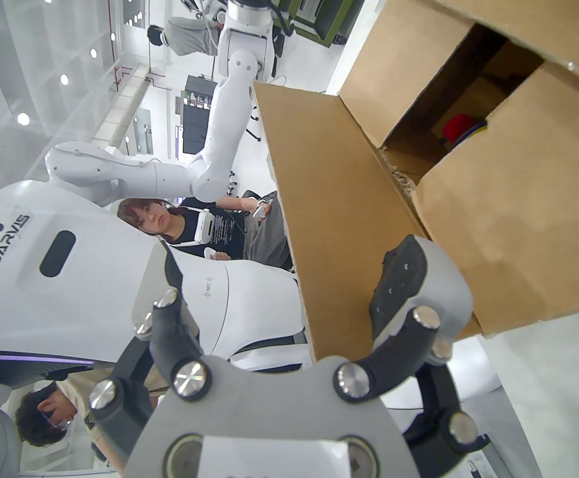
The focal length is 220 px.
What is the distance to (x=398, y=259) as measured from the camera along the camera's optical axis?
92mm

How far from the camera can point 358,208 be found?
170 mm

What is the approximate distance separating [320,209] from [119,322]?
0.33 m

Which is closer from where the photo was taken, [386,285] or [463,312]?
[463,312]

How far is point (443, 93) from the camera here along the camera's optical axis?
28.5 centimetres

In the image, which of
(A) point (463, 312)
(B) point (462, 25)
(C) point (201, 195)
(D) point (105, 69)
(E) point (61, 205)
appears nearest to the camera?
(A) point (463, 312)

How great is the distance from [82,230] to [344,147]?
0.38m

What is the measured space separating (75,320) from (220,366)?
0.33 metres

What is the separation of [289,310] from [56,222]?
1.393 feet

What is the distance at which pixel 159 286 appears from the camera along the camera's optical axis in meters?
0.09

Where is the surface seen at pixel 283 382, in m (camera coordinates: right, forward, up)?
(0.000, 0.057, -0.041)

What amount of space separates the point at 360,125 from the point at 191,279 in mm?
371

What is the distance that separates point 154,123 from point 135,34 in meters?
1.89

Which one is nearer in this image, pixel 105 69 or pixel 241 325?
pixel 241 325

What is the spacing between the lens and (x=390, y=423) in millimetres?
49

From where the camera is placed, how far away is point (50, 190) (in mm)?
310

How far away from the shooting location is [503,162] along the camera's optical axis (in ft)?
0.39

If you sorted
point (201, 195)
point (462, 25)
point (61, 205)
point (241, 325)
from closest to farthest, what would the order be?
point (462, 25) < point (61, 205) < point (241, 325) < point (201, 195)

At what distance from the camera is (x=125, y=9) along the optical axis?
3.92 metres

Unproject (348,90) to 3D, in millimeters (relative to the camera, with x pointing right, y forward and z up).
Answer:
(80, 258, 175)

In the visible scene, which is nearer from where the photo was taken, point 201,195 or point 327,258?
point 327,258

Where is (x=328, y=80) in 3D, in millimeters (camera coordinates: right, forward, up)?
(349, 1631, 1187)

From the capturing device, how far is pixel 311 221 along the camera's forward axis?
6.14 inches
